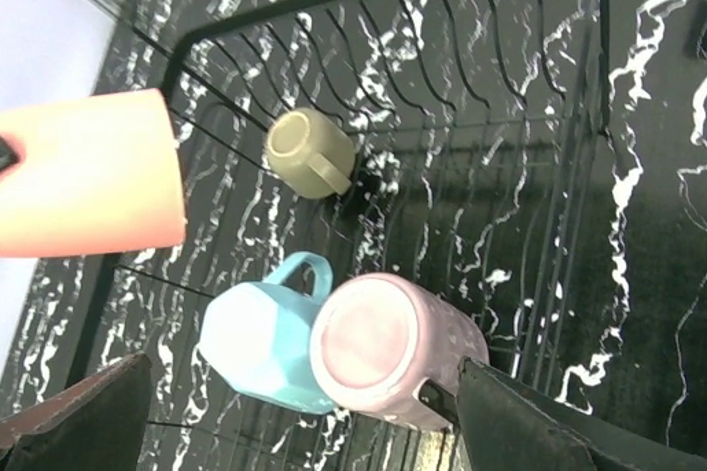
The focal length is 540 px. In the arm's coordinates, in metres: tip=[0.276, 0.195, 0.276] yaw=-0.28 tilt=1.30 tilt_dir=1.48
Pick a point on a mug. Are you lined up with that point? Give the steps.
Mug: at (308, 151)
Going straight down, the gripper lands at: (528, 450)
Gap right in the image ≈ -0.112 m
Gap up in the image ≈ 0.228 m
Image right, in the arm's axes = (cos(yaw), sin(yaw)) = (cos(-0.28), sin(-0.28)) = (0.961, -0.276)
Image up, in the arm's axes = (-sin(yaw), cos(yaw)) = (0.276, 0.961)
Move = gap right × image right + gap up × image up = -0.112 × (0.961, -0.276) + 0.228 × (0.276, 0.961) = (-0.045, 0.250) m
Target = tip + move = (0.276, 0.195) + (-0.045, 0.250) = (0.231, 0.445) m
Length of the move = √((-0.045)² + 0.250²) = 0.254 m
Lined up (within 0.02 m)? 0.254 ≥ 0.02, so no
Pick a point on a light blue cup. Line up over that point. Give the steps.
Light blue cup: at (256, 331)
Going straight down, the gripper lands at: (528, 450)
Gap right in the image ≈ -0.118 m
Gap up in the image ≈ 0.067 m
Image right, in the arm's axes = (cos(yaw), sin(yaw)) = (cos(-0.28), sin(-0.28)) = (0.961, -0.276)
Image up, in the arm's axes = (-sin(yaw), cos(yaw)) = (0.276, 0.961)
Move = gap right × image right + gap up × image up = -0.118 × (0.961, -0.276) + 0.067 × (0.276, 0.961) = (-0.095, 0.097) m
Target = tip + move = (0.276, 0.195) + (-0.095, 0.097) = (0.181, 0.292) m
Length of the move = √((-0.095)² + 0.097²) = 0.136 m
Lined up before moving (within 0.02 m)? 0.136 ≥ 0.02, so no
